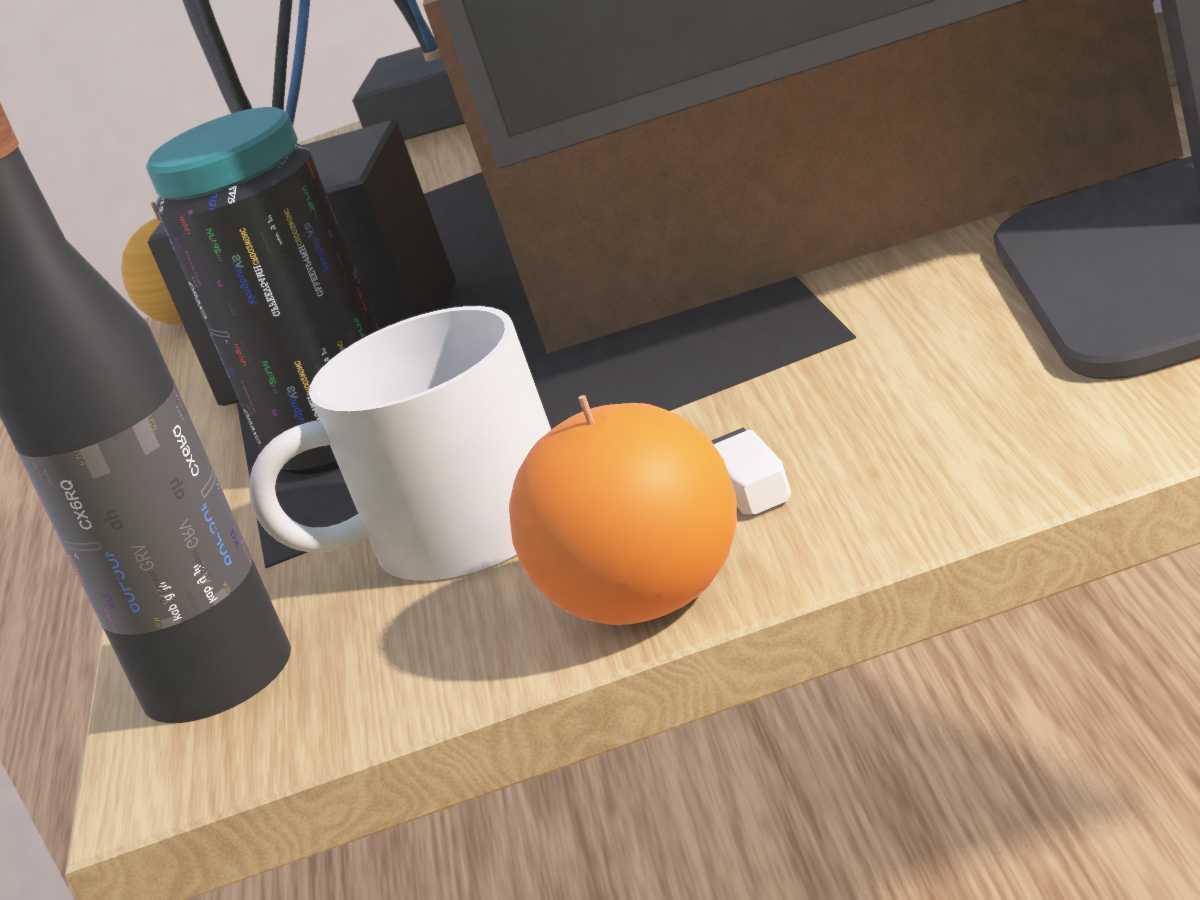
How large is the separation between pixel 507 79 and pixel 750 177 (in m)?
0.174

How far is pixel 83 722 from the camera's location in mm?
2265

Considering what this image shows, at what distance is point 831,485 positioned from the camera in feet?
2.593

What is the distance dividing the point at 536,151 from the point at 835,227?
7.50 inches

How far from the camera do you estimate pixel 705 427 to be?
866mm

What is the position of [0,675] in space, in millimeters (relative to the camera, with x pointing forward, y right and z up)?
(2427, -681, -256)

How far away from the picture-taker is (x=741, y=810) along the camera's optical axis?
5.808 ft

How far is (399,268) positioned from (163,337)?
0.221 m

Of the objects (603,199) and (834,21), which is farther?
(603,199)

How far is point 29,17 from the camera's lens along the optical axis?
3193mm

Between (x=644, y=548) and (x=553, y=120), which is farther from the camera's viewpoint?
(x=553, y=120)

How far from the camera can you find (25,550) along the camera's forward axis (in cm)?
272.3

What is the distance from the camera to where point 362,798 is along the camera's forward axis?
72.6 cm

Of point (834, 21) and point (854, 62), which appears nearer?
point (834, 21)

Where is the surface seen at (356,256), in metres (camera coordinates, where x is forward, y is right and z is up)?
(1.005, -0.115, 0.091)

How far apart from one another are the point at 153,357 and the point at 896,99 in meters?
0.366

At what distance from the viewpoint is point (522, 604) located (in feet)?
2.571
